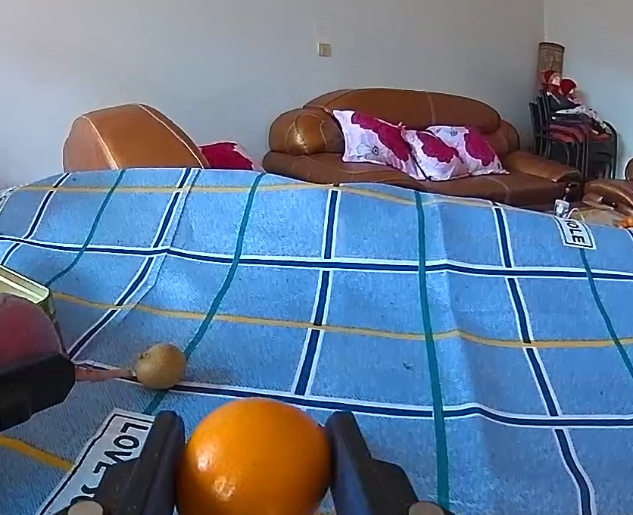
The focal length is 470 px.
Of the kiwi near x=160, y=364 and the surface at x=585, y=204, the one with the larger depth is the surface at x=585, y=204.
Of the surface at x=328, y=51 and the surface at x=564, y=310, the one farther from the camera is the surface at x=328, y=51.
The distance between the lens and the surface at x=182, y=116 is 2.5 meters.
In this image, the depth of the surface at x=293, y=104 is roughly 2.8 meters.
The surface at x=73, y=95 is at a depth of 2.1 meters.
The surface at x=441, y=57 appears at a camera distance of 3.3 meters.
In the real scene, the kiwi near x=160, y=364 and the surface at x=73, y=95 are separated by 2.4 meters, point to point.
